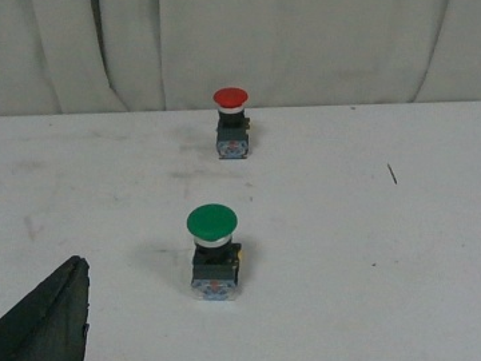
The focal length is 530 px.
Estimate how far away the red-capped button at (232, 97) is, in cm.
57.8
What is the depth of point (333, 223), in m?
0.51
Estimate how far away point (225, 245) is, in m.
0.40
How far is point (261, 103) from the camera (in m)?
0.70
